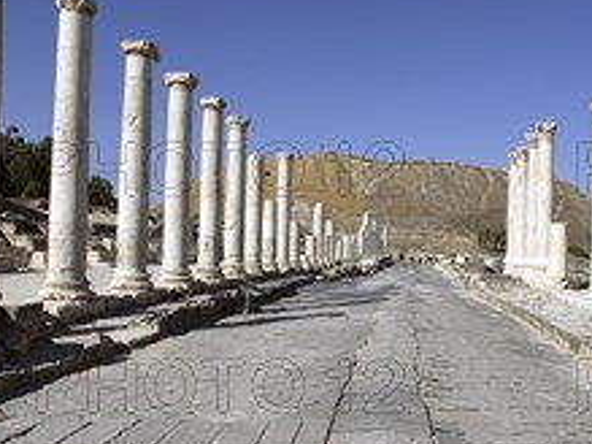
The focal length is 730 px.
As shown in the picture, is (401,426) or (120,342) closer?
(401,426)

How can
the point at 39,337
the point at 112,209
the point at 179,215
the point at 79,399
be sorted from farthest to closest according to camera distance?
the point at 112,209 > the point at 179,215 > the point at 39,337 > the point at 79,399

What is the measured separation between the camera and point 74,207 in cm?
1188

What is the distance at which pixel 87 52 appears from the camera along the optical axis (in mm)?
12268

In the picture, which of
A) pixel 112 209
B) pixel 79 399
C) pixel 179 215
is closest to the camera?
pixel 79 399

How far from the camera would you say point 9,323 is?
26.0ft

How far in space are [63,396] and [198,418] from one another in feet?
4.96

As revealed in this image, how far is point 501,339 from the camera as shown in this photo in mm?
11893

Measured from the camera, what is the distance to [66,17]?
1218 centimetres

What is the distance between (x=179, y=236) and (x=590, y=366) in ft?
33.6

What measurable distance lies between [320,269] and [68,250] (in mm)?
27482

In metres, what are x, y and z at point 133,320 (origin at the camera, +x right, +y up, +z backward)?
(-2.46, -1.51, -11.08)

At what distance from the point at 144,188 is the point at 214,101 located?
20.6ft

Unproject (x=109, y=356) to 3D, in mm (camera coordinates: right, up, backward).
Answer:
(-2236, -1614, -8750)

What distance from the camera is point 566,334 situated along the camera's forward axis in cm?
1097

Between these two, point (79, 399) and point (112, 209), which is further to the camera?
point (112, 209)

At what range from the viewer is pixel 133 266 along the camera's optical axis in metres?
14.2

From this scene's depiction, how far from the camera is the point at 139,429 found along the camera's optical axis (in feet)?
17.5

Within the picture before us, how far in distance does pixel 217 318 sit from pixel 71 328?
4.79 m

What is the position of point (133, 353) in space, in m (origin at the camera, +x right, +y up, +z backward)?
(-2.08, -1.69, -9.36)

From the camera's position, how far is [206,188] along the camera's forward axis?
21.0 m

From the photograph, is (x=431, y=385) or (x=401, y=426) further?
(x=431, y=385)

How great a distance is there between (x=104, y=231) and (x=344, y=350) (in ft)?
102
